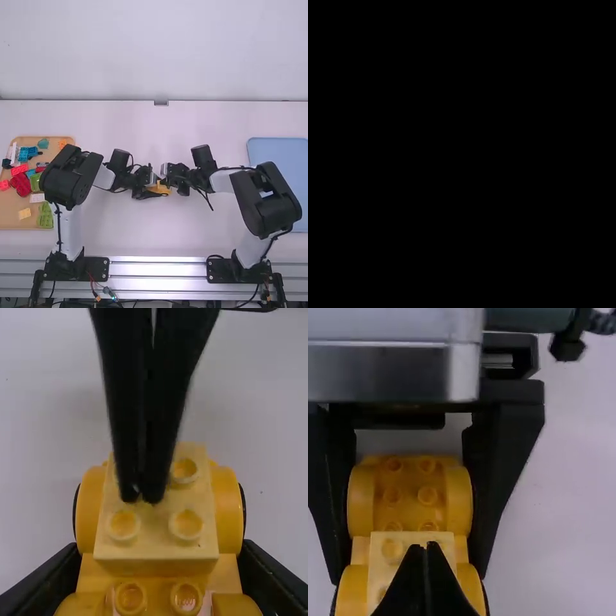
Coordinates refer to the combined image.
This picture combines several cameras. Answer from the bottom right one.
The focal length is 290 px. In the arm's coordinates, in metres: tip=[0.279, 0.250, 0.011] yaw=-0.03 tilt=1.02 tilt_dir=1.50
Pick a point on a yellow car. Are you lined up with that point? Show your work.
Yellow car: pixel (408, 505)
Spot straight below the gripper: (417, 582)
Gap right in the image ≈ -0.005 m
Gap up in the image ≈ 0.026 m
Image right, in the arm's axes = (cos(yaw), sin(yaw)) = (cos(-0.03), sin(-0.03)) = (1.000, -0.030)
Image up, in the arm's axes = (-sin(yaw), cos(yaw)) = (0.030, 1.000)
Move = gap right · image right + gap up · image up = -0.005 · (1.000, -0.030) + 0.026 · (0.030, 1.000) = (-0.004, 0.026) m
Goal = tip + move = (0.279, 0.250) + (-0.004, 0.026) = (0.275, 0.276) m
Length of the move = √((-0.004)² + 0.026²) = 0.026 m
Lined up (within 0.02 m)? 0.026 ≥ 0.02, so no
